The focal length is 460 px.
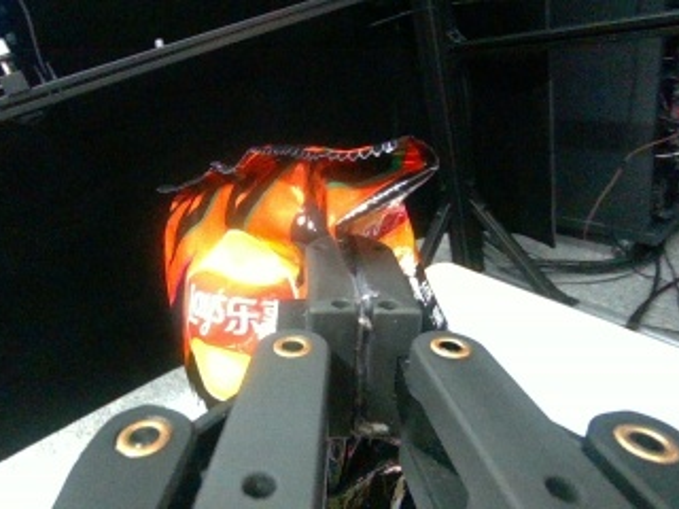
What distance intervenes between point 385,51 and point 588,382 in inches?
44.96

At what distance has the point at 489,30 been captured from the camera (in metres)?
1.301

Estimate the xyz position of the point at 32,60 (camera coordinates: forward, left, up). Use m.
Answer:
(0.858, 0.609, 0.387)

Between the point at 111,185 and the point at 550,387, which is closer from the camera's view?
the point at 550,387

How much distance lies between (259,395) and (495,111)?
150.9 centimetres

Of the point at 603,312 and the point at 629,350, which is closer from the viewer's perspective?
the point at 629,350

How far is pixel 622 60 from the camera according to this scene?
1.252 metres

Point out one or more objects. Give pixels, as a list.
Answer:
- bag (259,272)

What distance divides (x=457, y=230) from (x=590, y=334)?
3.740ft

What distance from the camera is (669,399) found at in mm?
410

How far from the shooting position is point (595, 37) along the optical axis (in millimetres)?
1027

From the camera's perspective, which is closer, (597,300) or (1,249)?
(1,249)

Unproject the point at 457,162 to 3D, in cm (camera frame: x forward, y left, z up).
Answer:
(150.4, -37.0, 29.4)

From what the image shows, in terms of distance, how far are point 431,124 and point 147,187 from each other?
88.8 centimetres

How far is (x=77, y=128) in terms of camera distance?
961 millimetres

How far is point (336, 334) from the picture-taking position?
0.269 feet

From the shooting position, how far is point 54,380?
110.9 cm

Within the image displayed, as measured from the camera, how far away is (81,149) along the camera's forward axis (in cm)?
98.0
